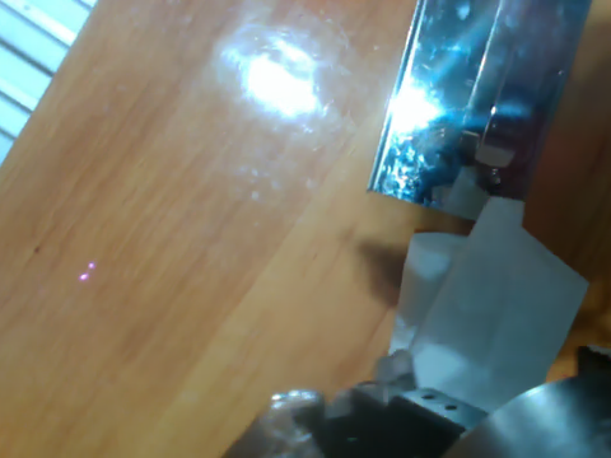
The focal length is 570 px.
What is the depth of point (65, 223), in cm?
36.0
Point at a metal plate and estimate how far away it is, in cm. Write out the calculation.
Location: (489, 55)
Opposite edges: (399, 72), (551, 116)
Apparent span = sqrt((551 - 399)^2 + (116 - 72)^2) = 158 px
Physical span ≈ 9.8 cm
Depth = focal length * physical span / apparent span = 570 * 9.8 / 158 = 35.4 cm
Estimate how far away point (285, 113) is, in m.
0.35
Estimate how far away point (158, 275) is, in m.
0.37
